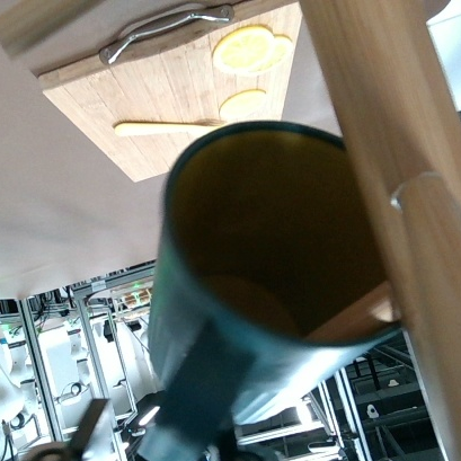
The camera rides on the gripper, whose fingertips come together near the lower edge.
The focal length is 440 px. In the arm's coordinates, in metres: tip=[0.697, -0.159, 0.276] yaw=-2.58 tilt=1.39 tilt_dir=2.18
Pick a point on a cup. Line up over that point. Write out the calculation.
Cup: at (268, 253)
Going straight down, the gripper lands: above the image
Gap right in the image ~ 0.063 m
Gap up in the image ~ -0.010 m
Image right, in the arm's axes = (cos(yaw), sin(yaw)) = (cos(-2.58), sin(-2.58)) = (-0.846, -0.533)
Image up, in the arm's axes = (-sin(yaw), cos(yaw)) = (0.533, -0.846)
Move = gap right * image right + gap up * image up = 0.063 * (-0.846, -0.533) + (-0.010) * (0.533, -0.846) = (-0.059, -0.025) m
Goal = tip + move = (0.697, -0.159) + (-0.059, -0.025) = (0.638, -0.184) m
Length of the move = sqrt((-0.059)**2 + (-0.025)**2) = 0.064 m
Lined up already (within 0.02 m)? 0.064 >= 0.02, so no
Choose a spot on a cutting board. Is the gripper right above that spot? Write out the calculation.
Cutting board: at (163, 79)
Going straight down, the gripper lands: above the image
Gap right in the image ~ 0.067 m
Gap up in the image ~ -0.229 m
Image right, in the arm's axes = (cos(yaw), sin(yaw)) = (cos(-2.58), sin(-2.58)) = (-0.846, -0.533)
Image up, in the arm's axes = (-sin(yaw), cos(yaw)) = (0.533, -0.846)
Move = gap right * image right + gap up * image up = 0.067 * (-0.846, -0.533) + (-0.229) * (0.533, -0.846) = (-0.179, 0.158) m
Goal = tip + move = (0.697, -0.159) + (-0.179, 0.158) = (0.518, -0.001) m
Length of the move = sqrt((-0.179)**2 + 0.158**2) = 0.239 m
Lined up (within 0.02 m)? 0.239 >= 0.02, so no
